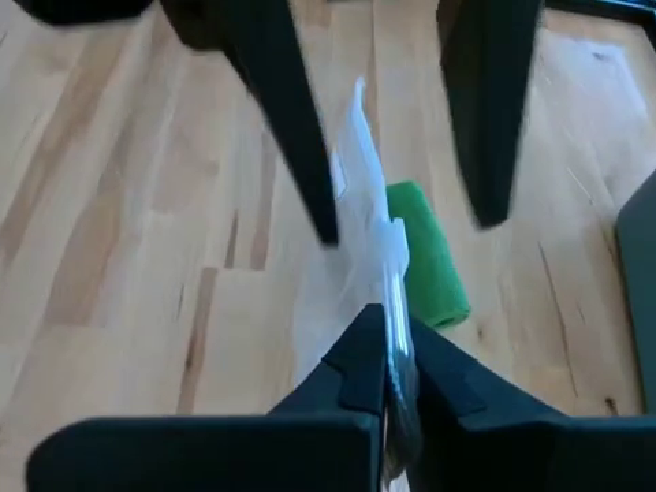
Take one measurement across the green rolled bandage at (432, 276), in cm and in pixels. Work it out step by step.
Physical size ≈ 10.2 cm
Edge pixels: (413, 182), (443, 328)
Size in the image = √((443 − 413)² + (328 − 182)²) = 149 px
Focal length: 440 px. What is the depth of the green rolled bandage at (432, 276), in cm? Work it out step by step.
Depth = focal length × physical size / size in the image = 440 × 10.2 / 149 = 30.1 cm
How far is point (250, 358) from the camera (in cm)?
27.8
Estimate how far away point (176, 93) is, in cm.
37.3
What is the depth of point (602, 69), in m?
0.503
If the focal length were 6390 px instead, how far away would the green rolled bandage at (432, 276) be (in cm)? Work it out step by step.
Depth = focal length × physical size / size in the image = 6390 × 10.2 / 149 = 437.4 cm
